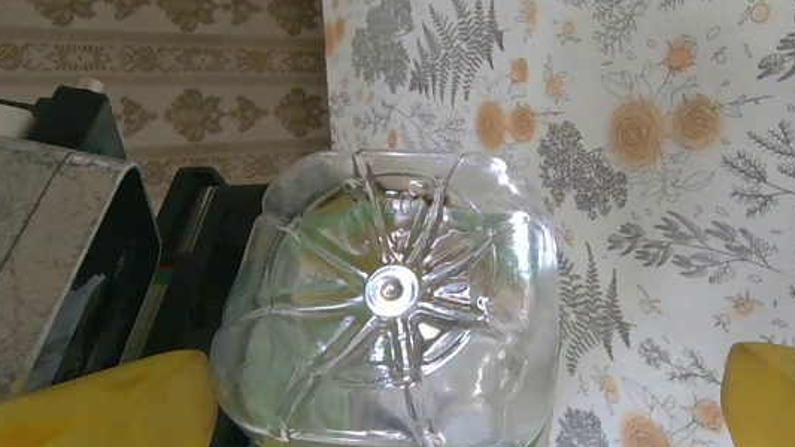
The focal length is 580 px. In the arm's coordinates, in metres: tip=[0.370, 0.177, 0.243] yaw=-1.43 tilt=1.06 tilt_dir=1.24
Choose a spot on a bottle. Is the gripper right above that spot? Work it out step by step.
Bottle: pixel (387, 338)
Spot straight below the gripper: (496, 367)
Offset right in the image ≈ -0.009 m
Offset up in the image ≈ 0.004 m
Image right, in the arm's axes = (cos(yaw), sin(yaw)) = (cos(-1.43), sin(-1.43)) = (0.140, -0.990)
Image up, in the arm's axes = (-sin(yaw), cos(yaw)) = (0.990, 0.140)
Move = offset right * image right + offset up * image up = -0.009 * (0.140, -0.990) + 0.004 * (0.990, 0.140) = (0.003, 0.009) m
Target = tip + move = (0.370, 0.177) + (0.003, 0.009) = (0.373, 0.186) m
Length of the move = sqrt(0.003^2 + 0.009^2) = 0.009 m
Lined up (within 0.02 m)? 0.009 < 0.02, so yes
